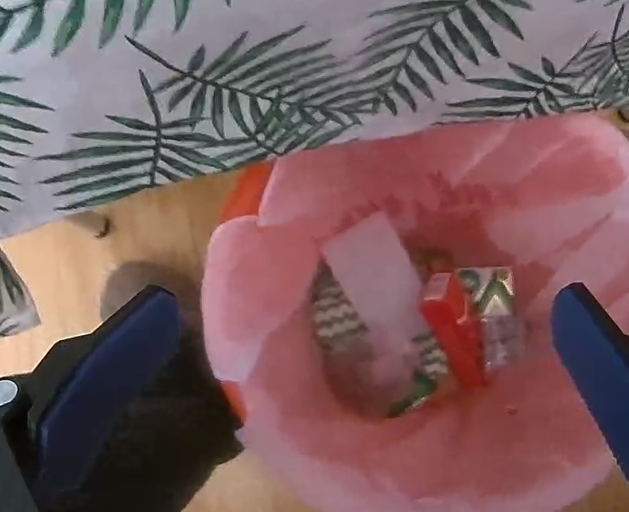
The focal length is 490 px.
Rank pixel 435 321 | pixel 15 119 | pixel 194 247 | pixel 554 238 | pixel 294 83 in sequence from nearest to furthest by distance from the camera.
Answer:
pixel 15 119 → pixel 294 83 → pixel 554 238 → pixel 435 321 → pixel 194 247

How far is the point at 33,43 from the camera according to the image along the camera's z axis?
134 mm

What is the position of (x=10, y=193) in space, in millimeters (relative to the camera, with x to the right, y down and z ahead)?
(-150, -23, 207)

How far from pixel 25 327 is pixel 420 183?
1.228 feet

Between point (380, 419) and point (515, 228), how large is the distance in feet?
0.776

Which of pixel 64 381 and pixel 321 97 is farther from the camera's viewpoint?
pixel 321 97

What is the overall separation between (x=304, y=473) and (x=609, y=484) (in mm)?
488

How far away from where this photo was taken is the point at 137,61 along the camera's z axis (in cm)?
16.0

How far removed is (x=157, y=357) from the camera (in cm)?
11.1

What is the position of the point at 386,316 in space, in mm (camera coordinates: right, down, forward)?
(70, 61, 483)

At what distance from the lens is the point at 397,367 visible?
1.552 ft

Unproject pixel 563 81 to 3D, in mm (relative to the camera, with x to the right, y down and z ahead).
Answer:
(142, -95, 239)

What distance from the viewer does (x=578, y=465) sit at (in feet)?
0.866

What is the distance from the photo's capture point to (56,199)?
0.227 meters

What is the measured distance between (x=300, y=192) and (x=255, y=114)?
129 mm

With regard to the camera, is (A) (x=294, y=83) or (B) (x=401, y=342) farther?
(B) (x=401, y=342)

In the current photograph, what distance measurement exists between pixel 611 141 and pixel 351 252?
27.5cm

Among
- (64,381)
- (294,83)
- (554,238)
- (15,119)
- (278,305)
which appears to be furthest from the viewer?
(554,238)

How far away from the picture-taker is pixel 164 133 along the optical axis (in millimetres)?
213

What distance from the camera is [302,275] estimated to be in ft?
1.377

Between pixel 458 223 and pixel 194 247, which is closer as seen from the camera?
pixel 458 223

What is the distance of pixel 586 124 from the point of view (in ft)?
0.958

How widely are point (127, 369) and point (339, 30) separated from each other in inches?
5.44
